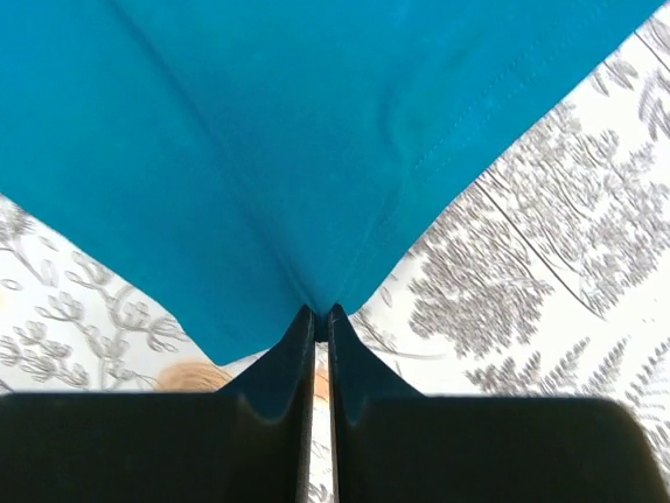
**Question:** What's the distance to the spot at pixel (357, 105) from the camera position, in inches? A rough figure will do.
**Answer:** Roughly 6in from the viewpoint.

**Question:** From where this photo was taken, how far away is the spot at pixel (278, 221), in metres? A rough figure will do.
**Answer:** Approximately 0.16m.

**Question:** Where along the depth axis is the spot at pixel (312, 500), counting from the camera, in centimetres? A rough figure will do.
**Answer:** The camera is 24cm from the spot at pixel (312, 500).

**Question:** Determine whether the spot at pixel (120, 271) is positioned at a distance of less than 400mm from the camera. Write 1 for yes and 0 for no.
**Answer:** 1

